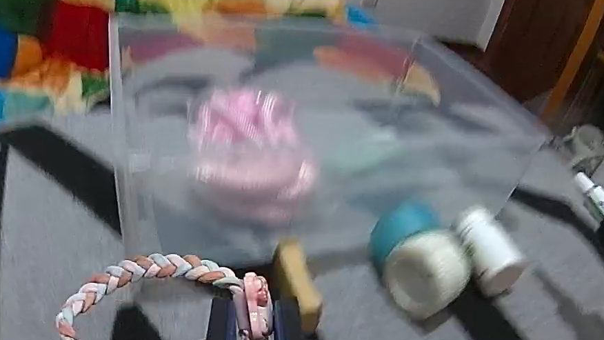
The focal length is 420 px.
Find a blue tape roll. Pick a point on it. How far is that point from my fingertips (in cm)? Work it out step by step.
Where the fingertips would meet: at (256, 315), depth ≈ 13.1 cm
Blue tape roll: at (412, 217), depth ≈ 20.6 cm
Ahead = object depth − fingertip depth = 20.6 − 13.1 = 7.5 cm
Right of the fingertips ≈ 7.9 cm
Down from the fingertips ≈ -2.8 cm
Straight-line distance = √(ahead² + right² + down²) = √(7.5² + 7.9² + (-2.8)²) = 11.2 cm
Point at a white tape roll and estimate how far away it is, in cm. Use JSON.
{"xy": [427, 270], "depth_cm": 18.3}
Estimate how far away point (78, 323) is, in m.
0.17
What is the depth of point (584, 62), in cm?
106.1
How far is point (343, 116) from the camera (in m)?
0.35
